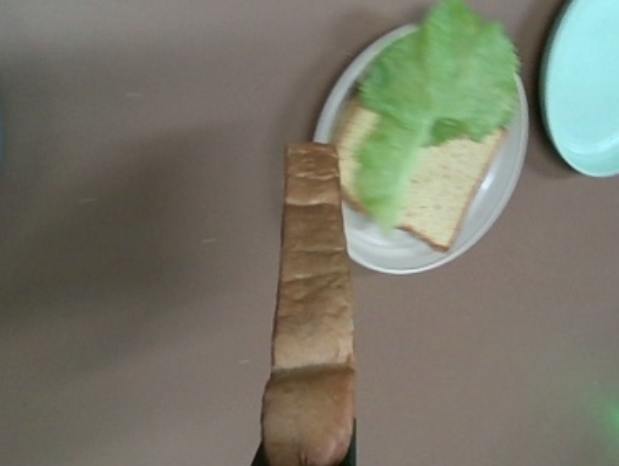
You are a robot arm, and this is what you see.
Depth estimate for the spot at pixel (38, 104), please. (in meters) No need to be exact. Somewhere near 0.38 meters.
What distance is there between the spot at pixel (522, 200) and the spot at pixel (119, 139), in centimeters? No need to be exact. That's roughly 37 centimeters.
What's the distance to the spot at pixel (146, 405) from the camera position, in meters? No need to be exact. Depth: 0.48 meters.
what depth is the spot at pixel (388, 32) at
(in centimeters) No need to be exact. Approximately 47 centimeters.
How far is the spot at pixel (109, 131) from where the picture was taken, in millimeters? It's roughly 402 millimeters from the lens.
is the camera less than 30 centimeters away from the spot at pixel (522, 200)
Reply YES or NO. NO
